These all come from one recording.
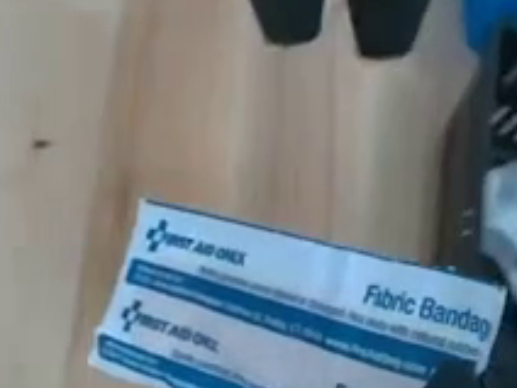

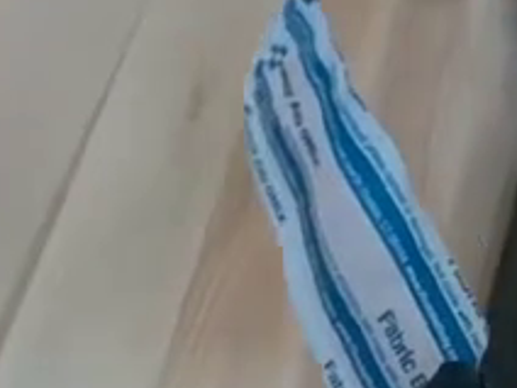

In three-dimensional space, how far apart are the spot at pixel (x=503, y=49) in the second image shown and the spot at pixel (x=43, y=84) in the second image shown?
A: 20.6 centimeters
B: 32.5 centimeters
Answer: A
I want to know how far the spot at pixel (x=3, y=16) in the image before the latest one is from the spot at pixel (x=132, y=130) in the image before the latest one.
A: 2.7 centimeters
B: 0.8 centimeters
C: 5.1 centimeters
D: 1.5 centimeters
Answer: C
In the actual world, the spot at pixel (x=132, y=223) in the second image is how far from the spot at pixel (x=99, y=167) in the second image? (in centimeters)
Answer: 2.0 centimeters.
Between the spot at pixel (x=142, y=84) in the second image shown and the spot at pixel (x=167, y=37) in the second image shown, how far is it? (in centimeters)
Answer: 2.1 centimeters.
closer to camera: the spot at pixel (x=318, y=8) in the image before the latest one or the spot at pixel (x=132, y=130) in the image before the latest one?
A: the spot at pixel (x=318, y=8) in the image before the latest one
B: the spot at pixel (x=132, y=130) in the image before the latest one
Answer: A
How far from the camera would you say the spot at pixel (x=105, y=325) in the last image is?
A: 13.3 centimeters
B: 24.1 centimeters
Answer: B
